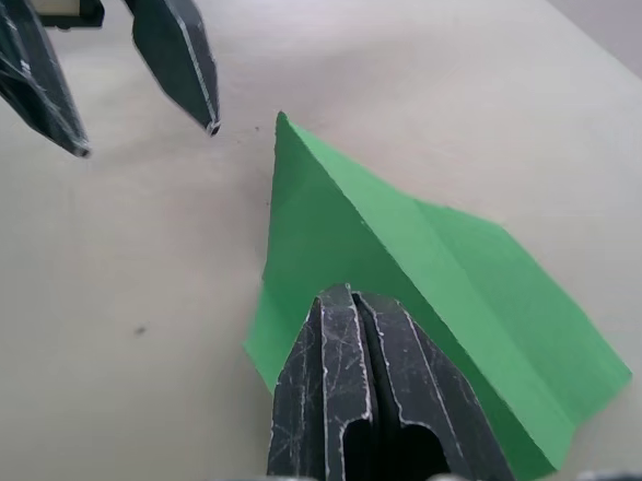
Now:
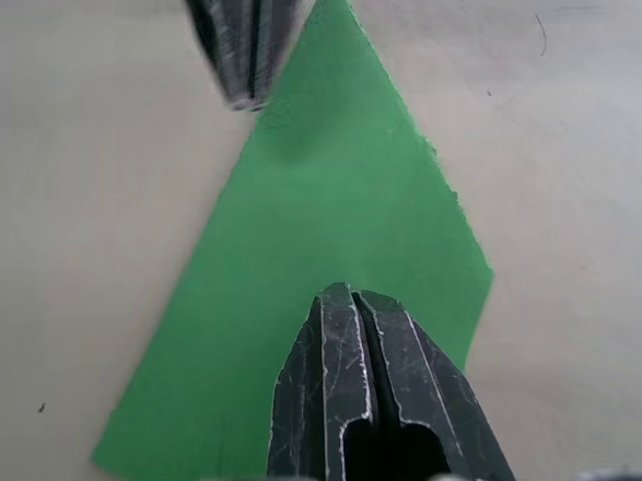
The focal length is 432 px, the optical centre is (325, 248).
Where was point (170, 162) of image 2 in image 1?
[40, 325]
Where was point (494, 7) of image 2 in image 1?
[258, 143]
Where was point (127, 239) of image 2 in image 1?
[18, 392]
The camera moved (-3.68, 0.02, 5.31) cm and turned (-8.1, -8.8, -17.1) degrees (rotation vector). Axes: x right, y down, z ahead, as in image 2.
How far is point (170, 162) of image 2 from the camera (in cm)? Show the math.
Match in image 1: (40, 325)
Lens distortion: small
With the camera's turn undone = (40, 325) rotated by (8.1, 8.8, 17.1) degrees = (126, 190)
Disparity in x = 126 - 170 = -44 px
Pixels from centre = 126 - 325 = -199 px
Depth = (focal length * move right - pixels from centre * move ahead) / disparity = (432 * (-3.68) - (-199) * 5.31) / (-44) = (-1589.76 - (-1056.69)) / (-44) = -533.07 / (-44) = 12.1 cm
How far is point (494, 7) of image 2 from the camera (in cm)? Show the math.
Match in image 1: (258, 143)
Lens distortion: small
With the camera's turn undone = (258, 143) rotated by (8.1, 8.8, 17.1) degrees = (367, 71)
Disparity in x = 367 - 494 = -127 px
Pixels from centre = 367 - 325 = 42 px
Depth = (focal length * move right - pixels from centre * move ahead) / disparity = (432 * (-3.68) - 42 * 5.31) / (-127) = (-1589.76 - 223.02) / (-127) = -1812.78 / (-127) = 14.3 cm
